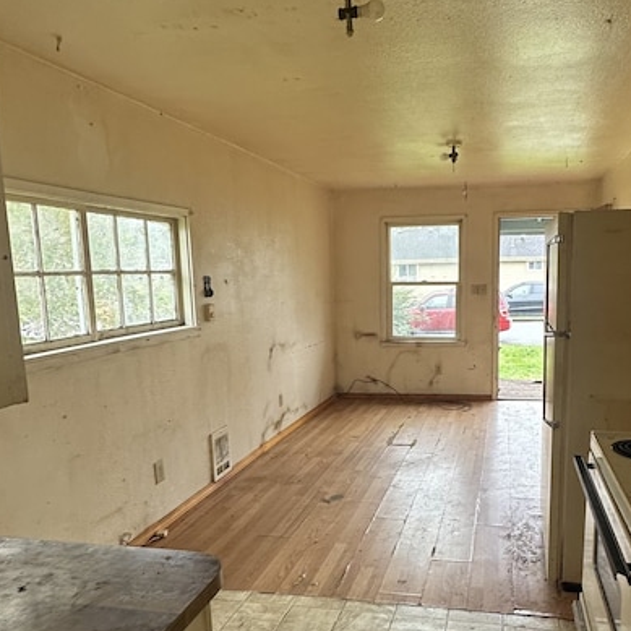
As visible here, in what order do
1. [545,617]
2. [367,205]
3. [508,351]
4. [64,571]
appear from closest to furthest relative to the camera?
[64,571] → [545,617] → [367,205] → [508,351]

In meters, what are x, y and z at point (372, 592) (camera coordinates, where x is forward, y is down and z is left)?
(2.40, 1.26, -0.26)

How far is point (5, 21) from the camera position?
219 cm

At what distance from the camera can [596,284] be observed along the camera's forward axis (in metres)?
2.13

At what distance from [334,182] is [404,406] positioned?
2.42m

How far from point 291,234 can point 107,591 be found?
4188 millimetres

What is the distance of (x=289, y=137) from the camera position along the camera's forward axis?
3804mm

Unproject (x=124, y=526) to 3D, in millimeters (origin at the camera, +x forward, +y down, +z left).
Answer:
(2902, 1079, 951)

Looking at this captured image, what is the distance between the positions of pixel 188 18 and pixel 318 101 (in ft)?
3.36

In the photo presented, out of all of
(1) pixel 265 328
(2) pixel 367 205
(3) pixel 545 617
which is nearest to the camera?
(3) pixel 545 617

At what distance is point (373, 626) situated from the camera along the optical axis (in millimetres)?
2159

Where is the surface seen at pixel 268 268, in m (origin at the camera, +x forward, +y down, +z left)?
(4.59, -0.37, 0.35)

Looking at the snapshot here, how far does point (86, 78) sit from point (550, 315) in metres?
2.36

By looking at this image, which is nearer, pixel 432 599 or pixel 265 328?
pixel 432 599

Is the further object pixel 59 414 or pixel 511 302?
pixel 511 302

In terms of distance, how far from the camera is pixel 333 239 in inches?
247

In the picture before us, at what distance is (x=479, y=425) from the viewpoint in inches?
192

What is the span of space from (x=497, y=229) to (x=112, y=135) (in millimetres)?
3999

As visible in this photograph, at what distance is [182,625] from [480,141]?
142 inches

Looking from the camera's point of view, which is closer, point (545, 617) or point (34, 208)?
point (545, 617)

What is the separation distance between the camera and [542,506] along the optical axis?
277 cm

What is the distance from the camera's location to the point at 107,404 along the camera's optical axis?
2826 millimetres

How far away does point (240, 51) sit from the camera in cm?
235
